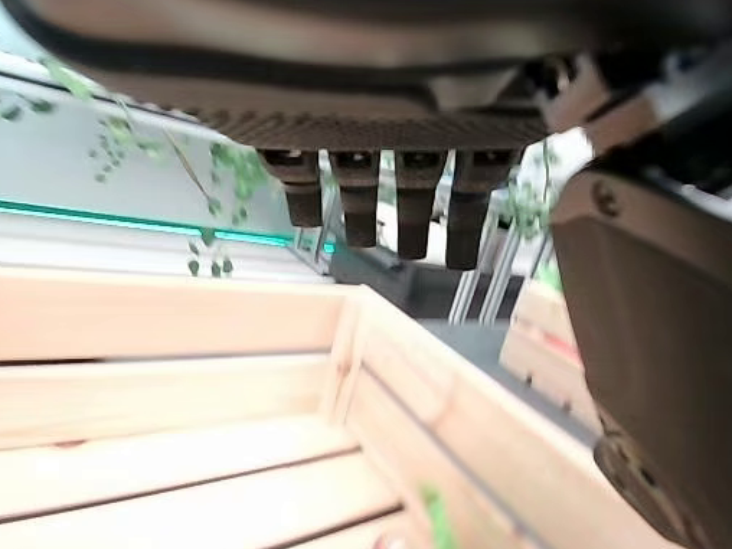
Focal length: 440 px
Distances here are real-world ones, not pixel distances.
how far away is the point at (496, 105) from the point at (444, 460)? 32.9 centimetres
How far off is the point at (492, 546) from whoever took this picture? 29.2 centimetres
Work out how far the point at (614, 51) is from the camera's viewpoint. 5.1 centimetres
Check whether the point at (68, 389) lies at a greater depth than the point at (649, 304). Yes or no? yes
